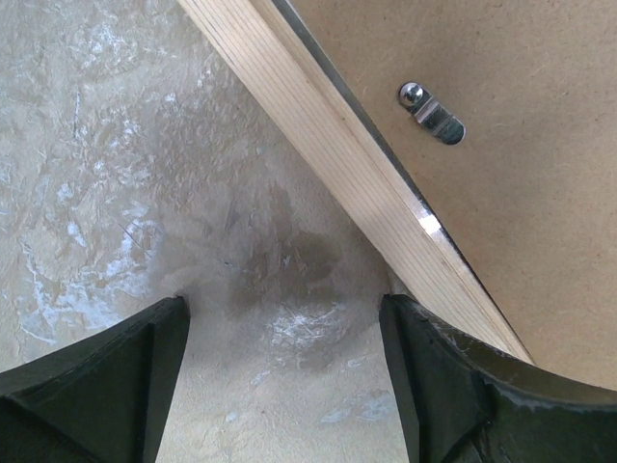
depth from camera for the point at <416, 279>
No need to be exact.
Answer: Somewhere near 13 centimetres.
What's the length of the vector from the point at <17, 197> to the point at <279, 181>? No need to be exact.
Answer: Close to 9 centimetres.
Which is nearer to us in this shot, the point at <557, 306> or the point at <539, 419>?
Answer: The point at <539, 419>, by the look of it.
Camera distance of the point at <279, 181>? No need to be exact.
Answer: That's 14 centimetres.
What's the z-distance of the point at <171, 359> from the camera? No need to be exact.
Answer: That's 13 centimetres.
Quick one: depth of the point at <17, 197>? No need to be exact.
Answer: Close to 13 centimetres.
